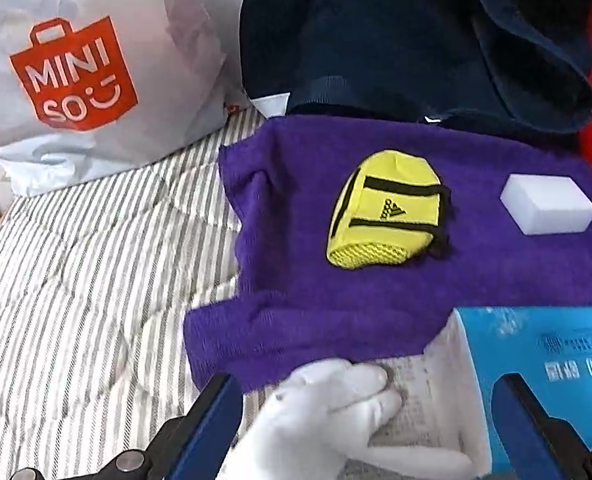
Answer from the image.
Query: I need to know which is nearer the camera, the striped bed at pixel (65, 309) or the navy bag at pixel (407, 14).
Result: The striped bed
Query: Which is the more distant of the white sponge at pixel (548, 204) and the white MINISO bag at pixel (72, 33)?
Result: The white sponge
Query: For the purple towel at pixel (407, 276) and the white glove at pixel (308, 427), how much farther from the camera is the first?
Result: Around 4.1 in
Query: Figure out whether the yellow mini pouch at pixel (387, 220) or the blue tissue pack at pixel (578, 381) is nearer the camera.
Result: The blue tissue pack
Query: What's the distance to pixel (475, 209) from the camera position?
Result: Around 12.7 in
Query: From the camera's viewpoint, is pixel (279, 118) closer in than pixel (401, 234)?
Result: No
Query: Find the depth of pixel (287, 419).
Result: Around 6.6 in
